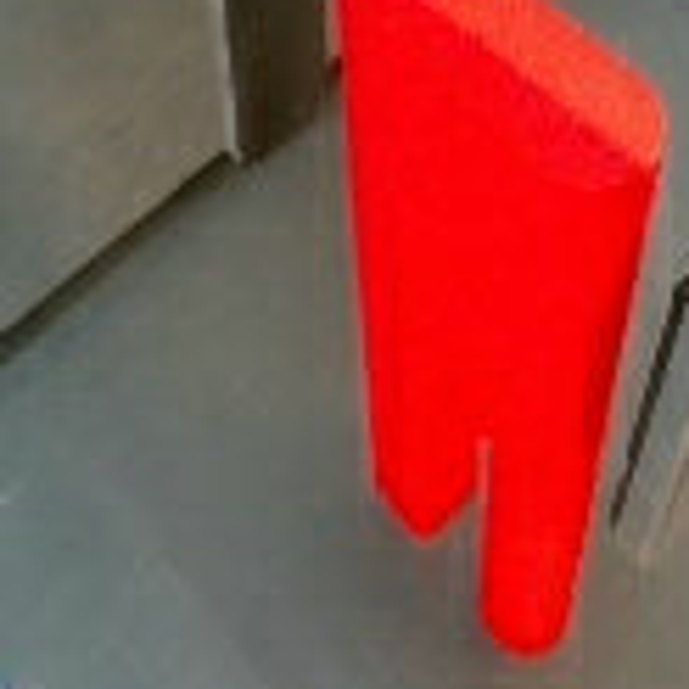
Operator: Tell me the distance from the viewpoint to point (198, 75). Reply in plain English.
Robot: From the lens, point (198, 75) is about 25.5 cm away.
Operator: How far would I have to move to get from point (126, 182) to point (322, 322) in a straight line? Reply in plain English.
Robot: Point (126, 182) and point (322, 322) are 6.1 cm apart.
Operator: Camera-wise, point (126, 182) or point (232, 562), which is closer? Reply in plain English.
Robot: For point (126, 182) versus point (232, 562), closer to the camera is point (232, 562).
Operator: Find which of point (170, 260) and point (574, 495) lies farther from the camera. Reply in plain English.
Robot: Of the two, point (170, 260) and point (574, 495), the farther is point (170, 260).
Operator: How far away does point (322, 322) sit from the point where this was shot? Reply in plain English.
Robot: Point (322, 322) lies at roughly 23.5 cm from the camera.
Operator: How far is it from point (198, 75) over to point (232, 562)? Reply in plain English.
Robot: Going straight from point (198, 75) to point (232, 562) covers 10.9 cm.
